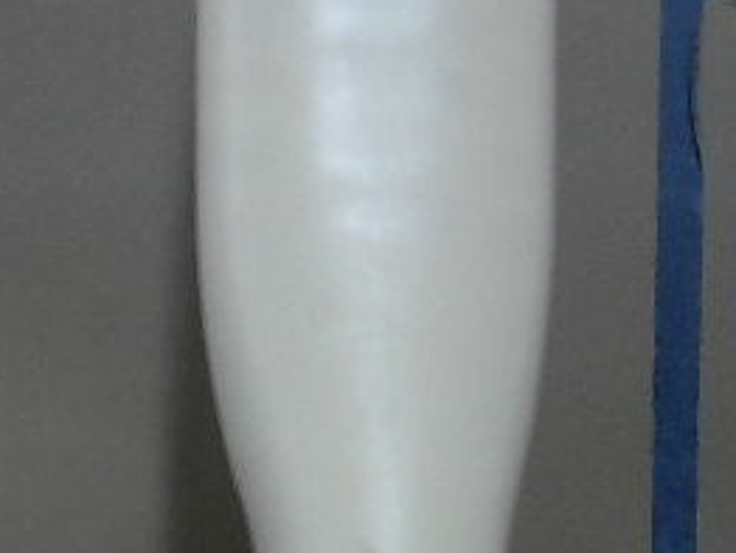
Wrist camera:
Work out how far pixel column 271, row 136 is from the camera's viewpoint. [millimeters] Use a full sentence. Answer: Along the camera's viewing axis, pixel column 271, row 136 is 125 millimeters out.
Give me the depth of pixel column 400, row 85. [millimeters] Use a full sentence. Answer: In this image, the depth of pixel column 400, row 85 is roughly 125 millimeters.
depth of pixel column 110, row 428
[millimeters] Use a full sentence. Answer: The image puts pixel column 110, row 428 at a depth of 301 millimeters.
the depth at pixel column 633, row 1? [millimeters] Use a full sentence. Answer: The estimated depth of pixel column 633, row 1 from the camera is 296 millimeters.
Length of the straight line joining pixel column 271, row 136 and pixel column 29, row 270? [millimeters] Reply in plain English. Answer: Straight-line distance, pixel column 271, row 136 to pixel column 29, row 270: 191 millimeters.
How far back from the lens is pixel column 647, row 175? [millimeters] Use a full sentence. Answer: From the lens, pixel column 647, row 175 is about 296 millimeters away.
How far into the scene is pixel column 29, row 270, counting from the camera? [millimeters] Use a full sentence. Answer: Pixel column 29, row 270 appears at a camera distance of 302 millimeters.
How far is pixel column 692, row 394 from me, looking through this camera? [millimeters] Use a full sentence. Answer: Measured from the camera, pixel column 692, row 394 is 296 millimeters away.
